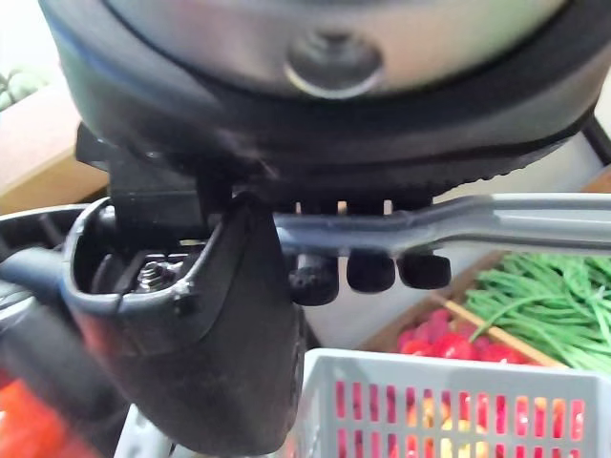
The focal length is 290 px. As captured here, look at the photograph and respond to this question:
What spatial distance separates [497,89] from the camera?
49 mm

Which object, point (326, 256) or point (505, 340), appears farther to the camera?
point (505, 340)

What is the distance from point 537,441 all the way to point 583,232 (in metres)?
0.24

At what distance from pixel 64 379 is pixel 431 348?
1.708ft

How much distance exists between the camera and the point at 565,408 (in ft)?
0.74

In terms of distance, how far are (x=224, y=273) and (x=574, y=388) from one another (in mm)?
294

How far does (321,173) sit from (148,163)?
0.124 ft

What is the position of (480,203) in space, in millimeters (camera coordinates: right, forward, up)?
(50, 85, 9)

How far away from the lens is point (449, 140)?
0.06m

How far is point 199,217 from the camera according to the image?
0.212 feet

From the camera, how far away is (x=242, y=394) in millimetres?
70

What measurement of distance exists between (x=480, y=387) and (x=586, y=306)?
1.055 feet

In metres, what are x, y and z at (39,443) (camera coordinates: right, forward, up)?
(-0.114, 0.115, -0.088)

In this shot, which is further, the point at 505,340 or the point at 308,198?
the point at 505,340

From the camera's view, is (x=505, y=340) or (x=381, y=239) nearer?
(x=381, y=239)

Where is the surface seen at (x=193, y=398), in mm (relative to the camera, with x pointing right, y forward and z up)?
(-26, 65, -37)

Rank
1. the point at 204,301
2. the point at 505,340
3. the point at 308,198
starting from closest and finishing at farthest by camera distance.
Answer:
1. the point at 204,301
2. the point at 308,198
3. the point at 505,340

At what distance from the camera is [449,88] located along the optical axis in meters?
0.05

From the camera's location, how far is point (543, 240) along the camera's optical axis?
8.3 cm

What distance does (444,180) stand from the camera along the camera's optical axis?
0.07 m

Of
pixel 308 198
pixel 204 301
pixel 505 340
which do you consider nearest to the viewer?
pixel 204 301

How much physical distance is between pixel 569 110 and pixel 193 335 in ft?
0.28

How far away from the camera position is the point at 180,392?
6.3cm
